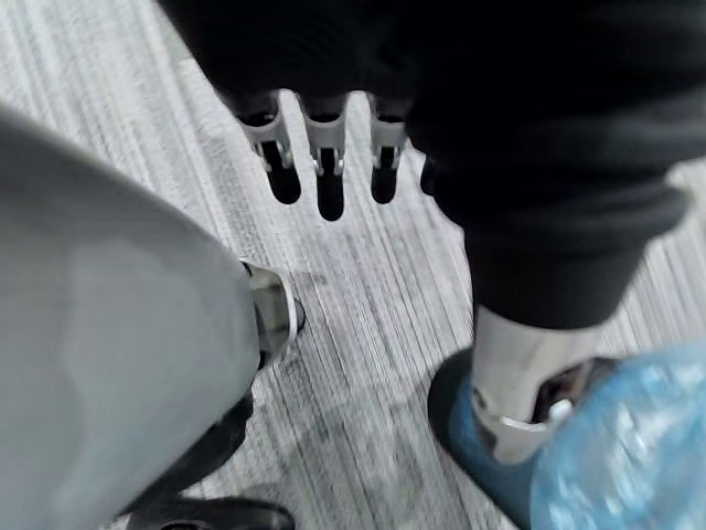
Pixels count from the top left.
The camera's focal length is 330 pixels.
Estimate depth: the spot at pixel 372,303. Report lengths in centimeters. Approx. 45.7 centimeters.
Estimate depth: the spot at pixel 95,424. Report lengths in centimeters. Approx. 6.3 centimeters.
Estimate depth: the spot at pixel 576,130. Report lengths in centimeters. Approx. 4.4 centimeters.
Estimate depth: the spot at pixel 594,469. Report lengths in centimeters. Approx. 20.4 centimeters.
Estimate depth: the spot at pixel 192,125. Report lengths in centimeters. Approx. 42.3 centimeters.
